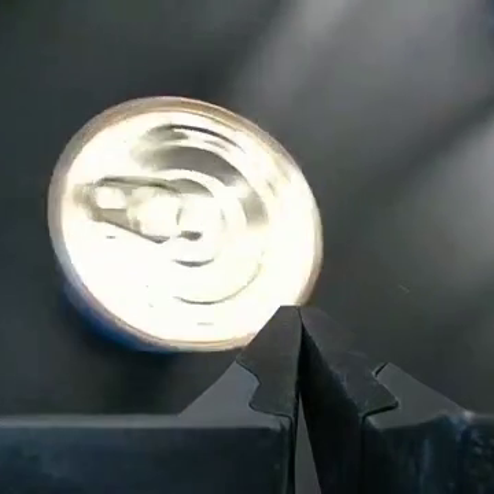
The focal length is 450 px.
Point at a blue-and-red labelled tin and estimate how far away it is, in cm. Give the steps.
Position in the image: (183, 212)
Opposite edges: (50, 224), (320, 224)
Span in the image = 320 - 50 = 270 px
Physical span ≈ 7.8 cm
Distance = focal length * physical span / span in the image = 450 * 7.8 / 270 = 13.0 cm
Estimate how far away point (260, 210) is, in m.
0.138
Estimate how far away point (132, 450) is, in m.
0.033
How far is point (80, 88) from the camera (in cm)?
18.1
